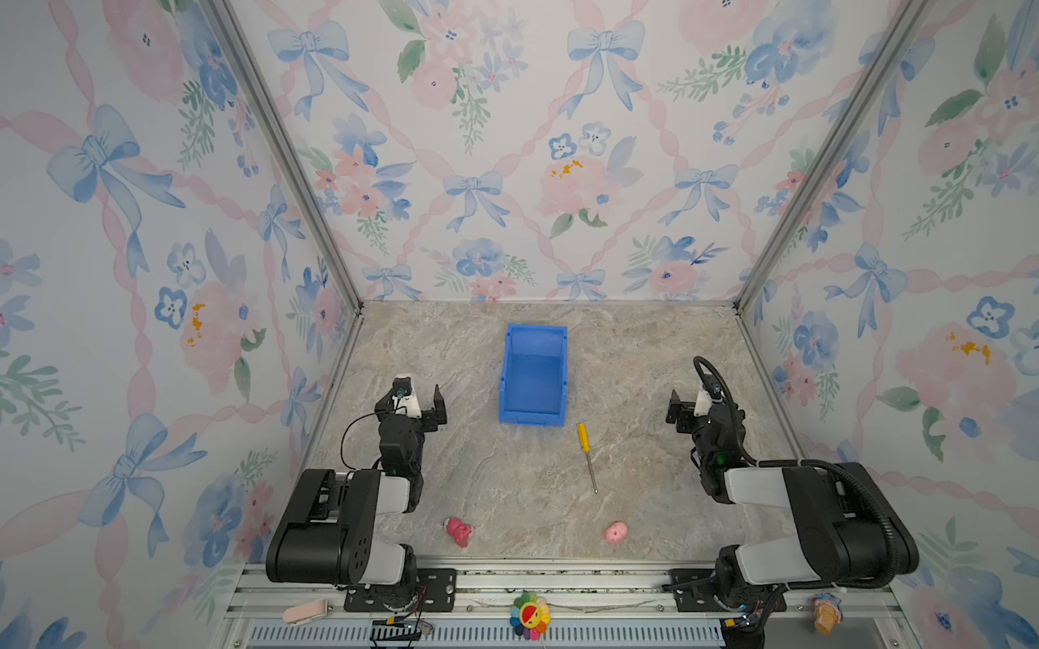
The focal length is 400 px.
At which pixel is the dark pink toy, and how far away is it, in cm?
(462, 533), 79.0 cm
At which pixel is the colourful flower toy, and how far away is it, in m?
(528, 604), 0.730 m
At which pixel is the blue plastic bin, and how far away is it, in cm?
(535, 375), 107.2 cm
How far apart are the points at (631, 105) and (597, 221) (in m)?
0.28
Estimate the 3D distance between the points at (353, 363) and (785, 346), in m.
1.15
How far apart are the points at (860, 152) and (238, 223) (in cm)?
124.1
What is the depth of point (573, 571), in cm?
78.8
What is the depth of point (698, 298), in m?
1.25
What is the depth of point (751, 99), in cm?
82.6
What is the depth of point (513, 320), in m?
1.19
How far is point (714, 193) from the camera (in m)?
0.99
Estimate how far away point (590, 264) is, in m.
1.16
